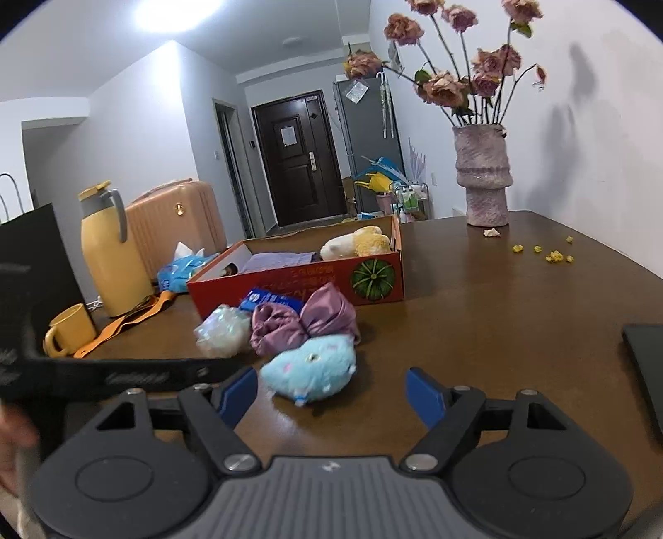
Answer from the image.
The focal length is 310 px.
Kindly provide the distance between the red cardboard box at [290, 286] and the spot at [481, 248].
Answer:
35.6 cm
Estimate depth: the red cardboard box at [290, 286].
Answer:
41.8 cm
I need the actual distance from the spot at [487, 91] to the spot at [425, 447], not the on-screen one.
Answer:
64.4 cm
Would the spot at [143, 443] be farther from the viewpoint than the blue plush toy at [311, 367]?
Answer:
no
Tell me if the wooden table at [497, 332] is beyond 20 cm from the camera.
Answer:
yes
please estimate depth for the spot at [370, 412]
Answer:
24.4 cm
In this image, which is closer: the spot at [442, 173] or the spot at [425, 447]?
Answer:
the spot at [425, 447]
